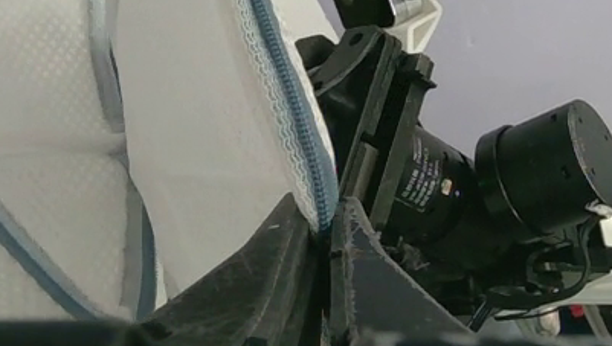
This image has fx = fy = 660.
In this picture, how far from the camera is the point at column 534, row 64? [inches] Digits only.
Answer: 27
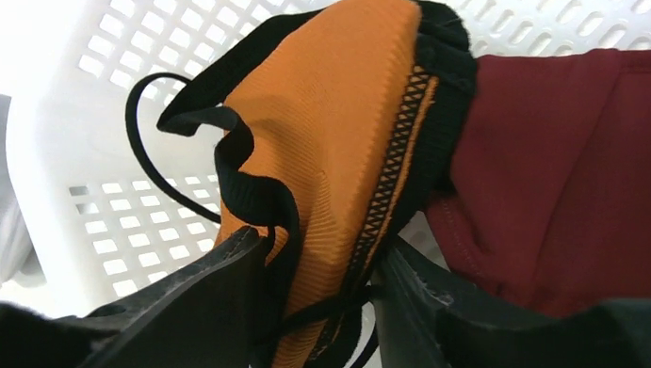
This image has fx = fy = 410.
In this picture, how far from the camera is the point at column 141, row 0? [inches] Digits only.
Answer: 7
